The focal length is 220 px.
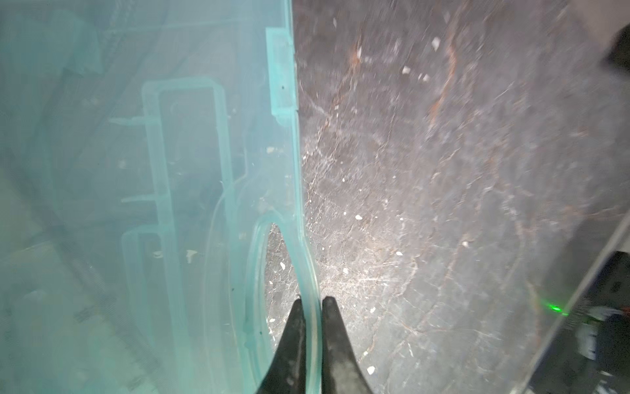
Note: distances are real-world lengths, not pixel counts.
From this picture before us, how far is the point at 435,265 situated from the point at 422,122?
0.14m

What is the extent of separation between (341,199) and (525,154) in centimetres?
22.3

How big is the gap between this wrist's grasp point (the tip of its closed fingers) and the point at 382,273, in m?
0.14

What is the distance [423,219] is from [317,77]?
0.17 m

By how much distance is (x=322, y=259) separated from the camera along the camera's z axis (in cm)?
20.9

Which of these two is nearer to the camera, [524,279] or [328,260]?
[328,260]

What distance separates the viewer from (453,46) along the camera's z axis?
0.768 ft

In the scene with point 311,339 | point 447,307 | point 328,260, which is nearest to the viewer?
point 311,339

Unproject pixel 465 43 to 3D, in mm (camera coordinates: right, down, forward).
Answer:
(163, -146, 237)

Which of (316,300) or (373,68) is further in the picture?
(373,68)

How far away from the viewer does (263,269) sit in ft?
0.65

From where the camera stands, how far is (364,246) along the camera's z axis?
8.53 inches

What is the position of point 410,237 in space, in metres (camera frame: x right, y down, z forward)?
(0.099, 0.047, 0.226)

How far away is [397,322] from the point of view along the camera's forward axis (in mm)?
223

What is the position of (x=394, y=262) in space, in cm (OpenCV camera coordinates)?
(8.1, 6.9, 22.2)

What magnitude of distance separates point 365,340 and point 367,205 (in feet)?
0.41

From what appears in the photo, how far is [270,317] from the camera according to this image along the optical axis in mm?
199

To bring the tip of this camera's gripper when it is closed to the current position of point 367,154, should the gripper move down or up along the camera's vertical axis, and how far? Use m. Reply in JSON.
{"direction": "up", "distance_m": 0.082}

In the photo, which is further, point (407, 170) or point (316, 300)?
point (407, 170)

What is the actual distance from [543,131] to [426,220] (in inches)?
7.00

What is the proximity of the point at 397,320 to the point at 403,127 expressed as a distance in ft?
0.60

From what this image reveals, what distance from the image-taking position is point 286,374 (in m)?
0.06

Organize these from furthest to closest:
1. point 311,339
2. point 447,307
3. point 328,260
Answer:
point 447,307 → point 328,260 → point 311,339

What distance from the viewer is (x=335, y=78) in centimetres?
21.1

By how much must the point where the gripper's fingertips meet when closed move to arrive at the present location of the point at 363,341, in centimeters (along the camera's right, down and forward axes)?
(4.8, 9.1, 12.1)

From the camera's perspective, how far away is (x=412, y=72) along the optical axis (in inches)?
8.88

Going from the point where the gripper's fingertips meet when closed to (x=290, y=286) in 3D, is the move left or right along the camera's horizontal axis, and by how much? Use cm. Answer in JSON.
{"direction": "left", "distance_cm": 2.2}
